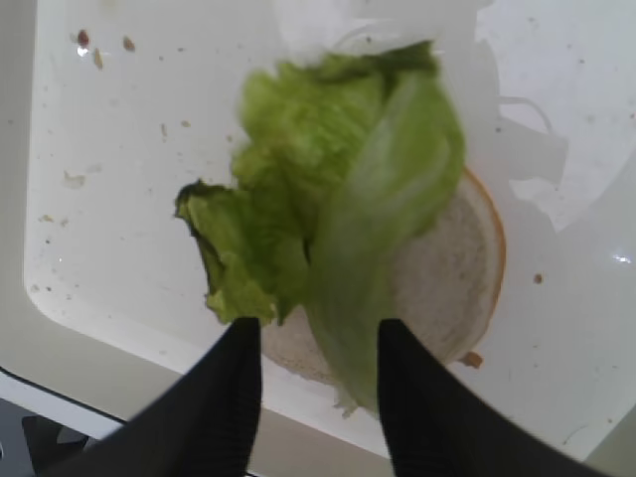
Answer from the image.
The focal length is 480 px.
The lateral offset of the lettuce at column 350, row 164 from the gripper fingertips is 0.008 meters right.
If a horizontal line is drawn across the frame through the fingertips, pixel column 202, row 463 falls below it.
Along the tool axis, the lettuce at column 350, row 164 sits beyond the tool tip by 0.025 meters.
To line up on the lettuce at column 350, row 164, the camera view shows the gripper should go up.
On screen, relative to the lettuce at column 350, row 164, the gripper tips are lower.
